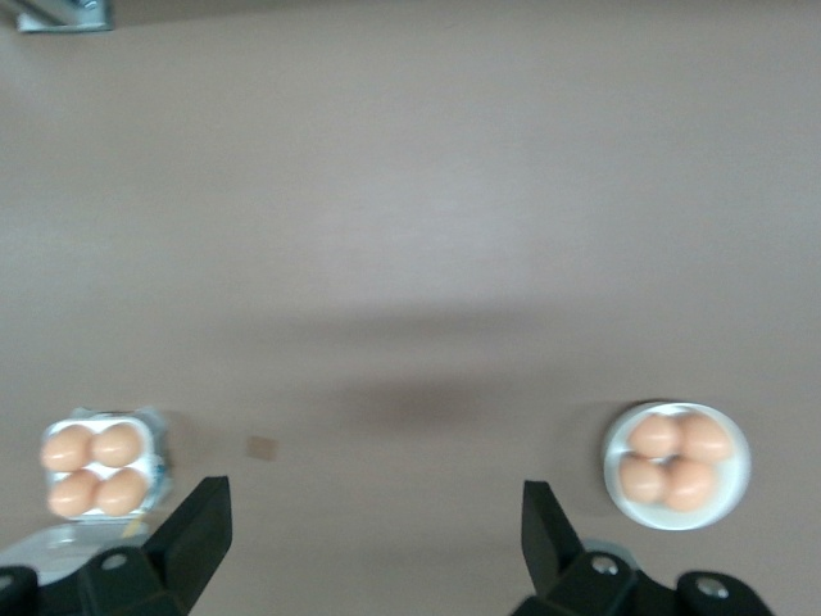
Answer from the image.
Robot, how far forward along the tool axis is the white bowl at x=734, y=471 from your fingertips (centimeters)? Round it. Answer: 27cm
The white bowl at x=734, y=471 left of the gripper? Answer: nope
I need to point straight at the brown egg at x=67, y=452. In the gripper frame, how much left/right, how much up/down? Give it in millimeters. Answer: left 314mm, down 109mm
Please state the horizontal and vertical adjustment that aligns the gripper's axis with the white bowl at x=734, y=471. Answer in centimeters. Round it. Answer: right 31cm, down 12cm
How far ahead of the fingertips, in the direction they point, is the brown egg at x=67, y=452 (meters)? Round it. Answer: 0.29m
